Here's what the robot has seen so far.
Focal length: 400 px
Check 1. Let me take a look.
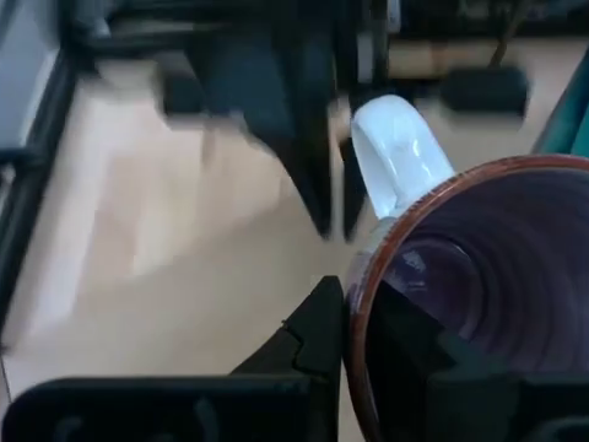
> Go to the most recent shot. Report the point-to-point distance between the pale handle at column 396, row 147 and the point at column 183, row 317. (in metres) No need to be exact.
0.21 meters
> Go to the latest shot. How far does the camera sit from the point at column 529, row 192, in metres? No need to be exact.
0.11 meters
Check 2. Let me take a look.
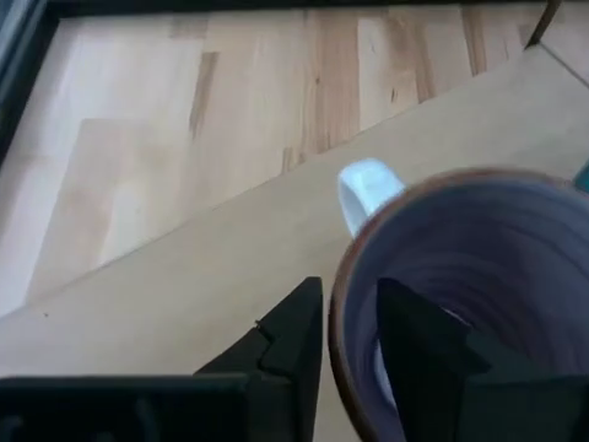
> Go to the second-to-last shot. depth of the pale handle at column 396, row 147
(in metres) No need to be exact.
0.10 meters
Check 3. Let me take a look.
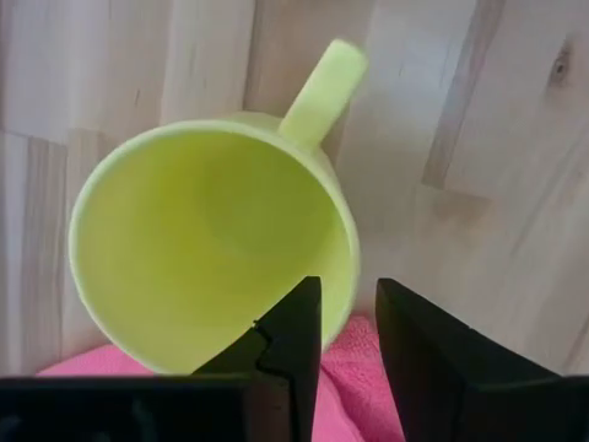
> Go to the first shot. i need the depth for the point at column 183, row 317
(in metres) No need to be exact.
0.27 meters
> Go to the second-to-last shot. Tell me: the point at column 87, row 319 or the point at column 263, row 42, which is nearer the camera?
the point at column 87, row 319
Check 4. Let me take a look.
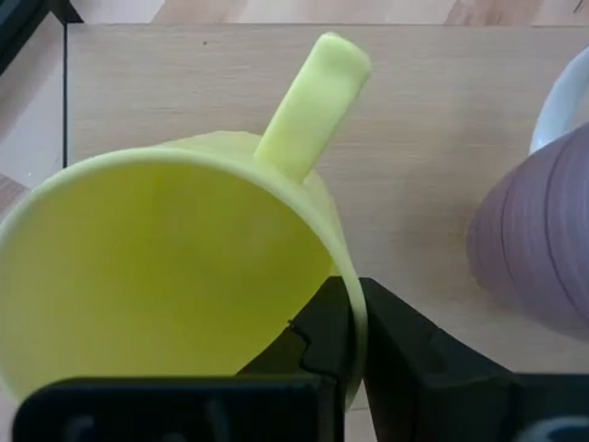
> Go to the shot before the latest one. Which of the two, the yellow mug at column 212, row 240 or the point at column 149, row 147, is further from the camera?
the yellow mug at column 212, row 240
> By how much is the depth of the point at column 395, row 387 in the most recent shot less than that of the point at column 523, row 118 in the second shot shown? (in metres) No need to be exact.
0.17 meters
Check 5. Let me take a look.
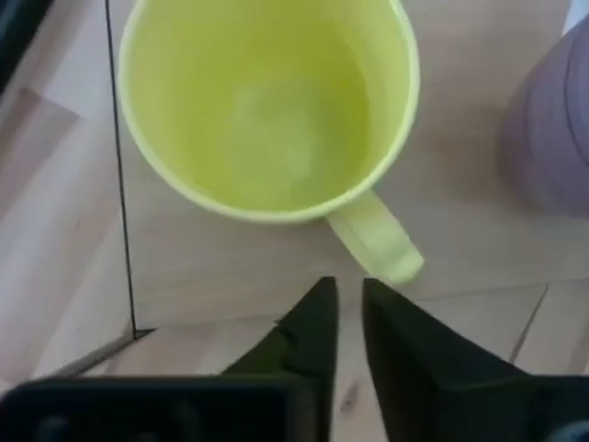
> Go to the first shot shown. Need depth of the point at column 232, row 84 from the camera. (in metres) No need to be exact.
0.15 meters
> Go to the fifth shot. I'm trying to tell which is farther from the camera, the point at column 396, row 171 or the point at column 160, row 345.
the point at column 160, row 345
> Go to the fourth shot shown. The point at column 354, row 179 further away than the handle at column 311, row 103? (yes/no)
yes
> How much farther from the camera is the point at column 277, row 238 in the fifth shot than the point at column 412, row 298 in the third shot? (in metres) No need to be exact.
0.12 meters
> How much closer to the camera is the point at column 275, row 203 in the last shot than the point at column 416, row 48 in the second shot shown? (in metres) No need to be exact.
0.11 meters
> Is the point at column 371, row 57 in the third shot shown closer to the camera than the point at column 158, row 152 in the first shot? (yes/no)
yes
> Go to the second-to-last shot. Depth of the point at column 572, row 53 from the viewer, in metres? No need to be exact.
0.23 meters
